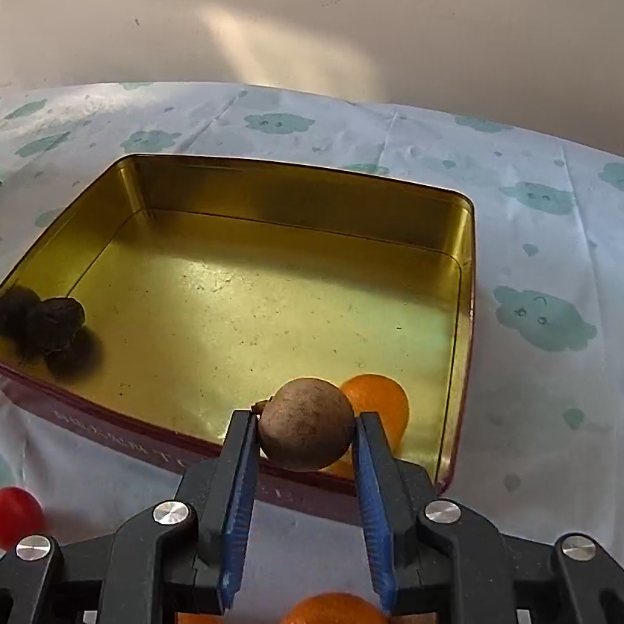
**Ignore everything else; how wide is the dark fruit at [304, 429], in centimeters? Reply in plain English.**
Width-wise, the dark fruit at [304, 429] comes in at 2.4 cm.

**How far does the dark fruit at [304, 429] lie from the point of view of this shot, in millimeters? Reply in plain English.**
In this image, the depth of the dark fruit at [304, 429] is roughly 110 mm.

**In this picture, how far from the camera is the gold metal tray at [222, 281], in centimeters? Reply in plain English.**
Looking through the camera, the gold metal tray at [222, 281] is about 27.4 cm away.

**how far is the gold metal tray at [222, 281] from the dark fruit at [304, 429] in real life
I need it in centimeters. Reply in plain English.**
The 3D distance between the dark fruit at [304, 429] and the gold metal tray at [222, 281] comes to 17.8 cm.

